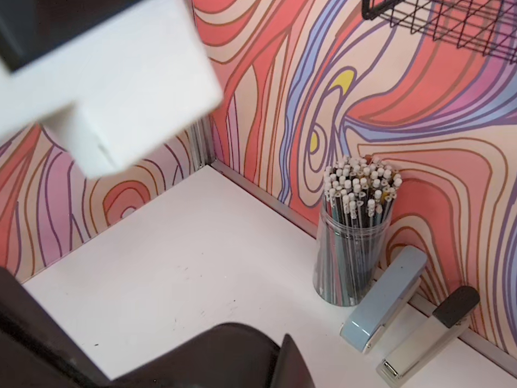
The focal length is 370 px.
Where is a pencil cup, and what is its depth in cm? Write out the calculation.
Location: (350, 247)
Edges: (317, 256), (375, 265)
Size in pixels = √((375 - 317)² + (265 - 256)²) = 59 px
Real size ≈ 7.5 cm
Depth = focal length · real size / size in pixels = 370 · 7.5 / 59 = 47.0 cm
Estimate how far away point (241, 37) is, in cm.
54.8
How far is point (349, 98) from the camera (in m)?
0.47
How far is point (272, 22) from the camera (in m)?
0.49
